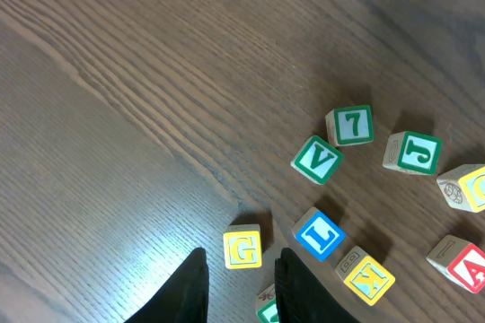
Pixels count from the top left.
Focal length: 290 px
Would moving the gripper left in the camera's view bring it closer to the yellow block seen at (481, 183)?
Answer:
no
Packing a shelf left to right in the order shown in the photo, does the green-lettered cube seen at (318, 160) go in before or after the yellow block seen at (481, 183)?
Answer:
before
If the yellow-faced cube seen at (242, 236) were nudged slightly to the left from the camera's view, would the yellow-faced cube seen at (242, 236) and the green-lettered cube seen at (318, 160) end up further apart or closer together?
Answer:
further apart
